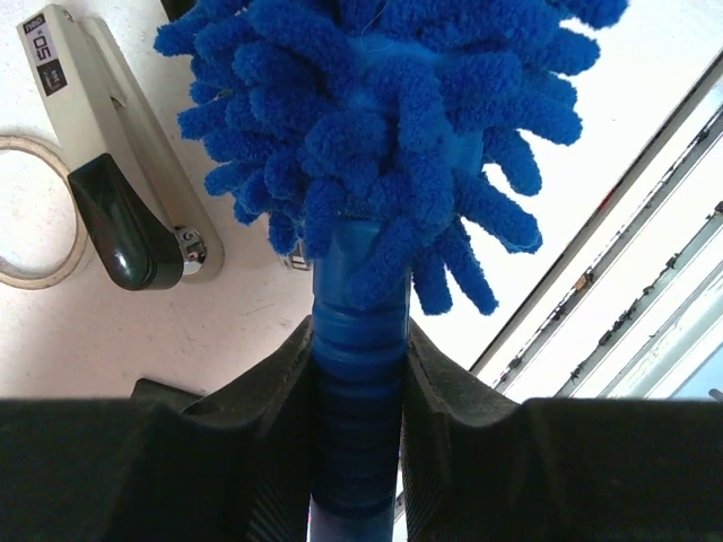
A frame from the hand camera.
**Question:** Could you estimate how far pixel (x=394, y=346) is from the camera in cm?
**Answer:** 10.9 cm

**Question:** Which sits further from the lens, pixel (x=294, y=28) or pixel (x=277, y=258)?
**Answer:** pixel (x=277, y=258)

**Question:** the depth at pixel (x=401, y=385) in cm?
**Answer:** 11.3 cm

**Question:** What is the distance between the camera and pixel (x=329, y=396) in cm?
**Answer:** 10.9 cm

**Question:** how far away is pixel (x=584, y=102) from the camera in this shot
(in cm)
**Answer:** 21.5 cm

